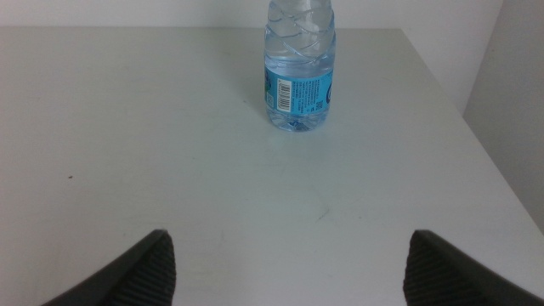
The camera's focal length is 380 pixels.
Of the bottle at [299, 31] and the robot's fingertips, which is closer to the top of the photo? the bottle at [299, 31]
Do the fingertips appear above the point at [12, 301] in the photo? yes
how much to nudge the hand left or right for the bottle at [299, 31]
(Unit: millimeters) 15 right
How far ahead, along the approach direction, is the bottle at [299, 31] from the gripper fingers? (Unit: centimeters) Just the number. 23.4
